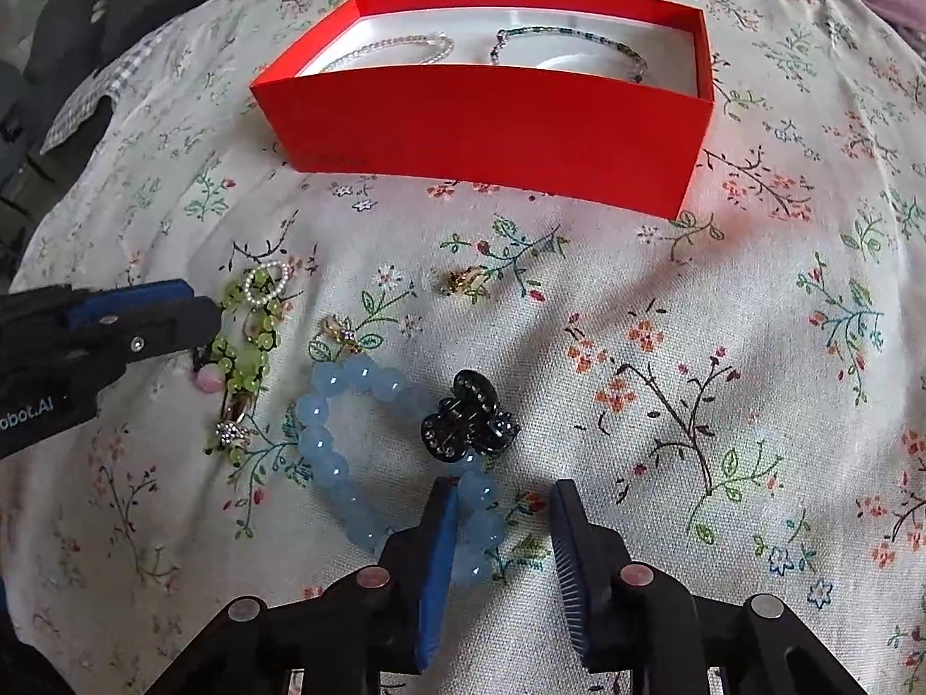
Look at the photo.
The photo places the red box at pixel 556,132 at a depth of 5 inches.
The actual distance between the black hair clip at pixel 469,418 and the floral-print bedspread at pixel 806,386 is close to 4 inches.
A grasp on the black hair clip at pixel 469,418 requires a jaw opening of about 1 inch.
